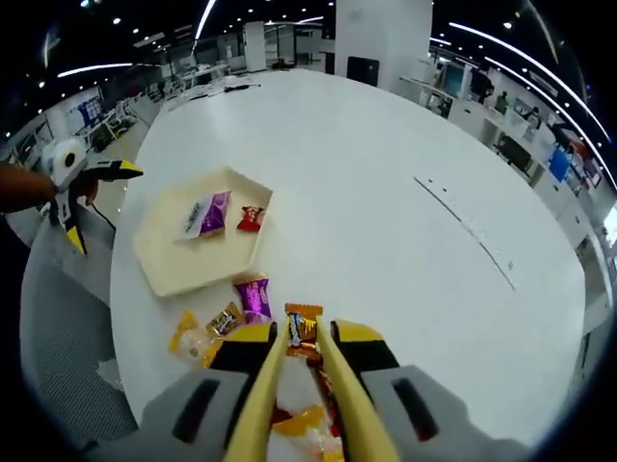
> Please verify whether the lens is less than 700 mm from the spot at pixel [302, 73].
No.
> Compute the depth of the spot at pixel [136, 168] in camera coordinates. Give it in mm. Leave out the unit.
248
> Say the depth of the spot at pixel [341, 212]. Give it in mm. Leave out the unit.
289
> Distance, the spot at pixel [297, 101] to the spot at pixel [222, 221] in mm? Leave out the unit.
605
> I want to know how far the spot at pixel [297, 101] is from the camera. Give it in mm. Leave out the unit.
631
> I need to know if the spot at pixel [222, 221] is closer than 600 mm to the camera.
Yes.
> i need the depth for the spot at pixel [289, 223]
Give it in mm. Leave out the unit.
277
